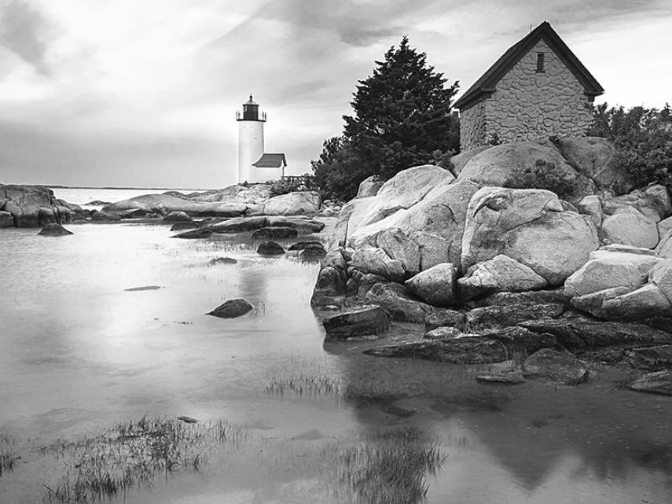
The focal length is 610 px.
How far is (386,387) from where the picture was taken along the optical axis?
44.6 feet

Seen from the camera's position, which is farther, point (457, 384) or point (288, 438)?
point (457, 384)

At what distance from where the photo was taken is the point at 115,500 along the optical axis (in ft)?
28.1

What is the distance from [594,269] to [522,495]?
34.1 feet

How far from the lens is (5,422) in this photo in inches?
472

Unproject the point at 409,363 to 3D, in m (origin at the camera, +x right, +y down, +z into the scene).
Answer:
(1.83, 2.78, 14.99)

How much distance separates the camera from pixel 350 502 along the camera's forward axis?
8.33m

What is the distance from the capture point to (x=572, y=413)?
11.4 m

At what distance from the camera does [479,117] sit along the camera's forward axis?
1388 inches

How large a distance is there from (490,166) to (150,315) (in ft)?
47.0

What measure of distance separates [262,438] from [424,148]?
4000cm

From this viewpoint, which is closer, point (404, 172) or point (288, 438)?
point (288, 438)

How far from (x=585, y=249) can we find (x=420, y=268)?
585 centimetres

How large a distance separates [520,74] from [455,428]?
2820 centimetres

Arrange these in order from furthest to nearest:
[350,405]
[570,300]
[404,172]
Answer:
[404,172]
[570,300]
[350,405]

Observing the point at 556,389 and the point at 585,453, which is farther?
the point at 556,389

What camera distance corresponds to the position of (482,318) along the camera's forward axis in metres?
17.6

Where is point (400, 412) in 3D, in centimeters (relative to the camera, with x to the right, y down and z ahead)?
(130, 322, 1206)

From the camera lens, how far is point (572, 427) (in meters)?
10.8

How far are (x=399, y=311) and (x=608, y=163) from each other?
40.8 feet

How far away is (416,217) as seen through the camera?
23.6m

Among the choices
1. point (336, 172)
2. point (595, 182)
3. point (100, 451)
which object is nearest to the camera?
point (100, 451)

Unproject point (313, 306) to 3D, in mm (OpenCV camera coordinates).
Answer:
(-793, 2060, 23196)
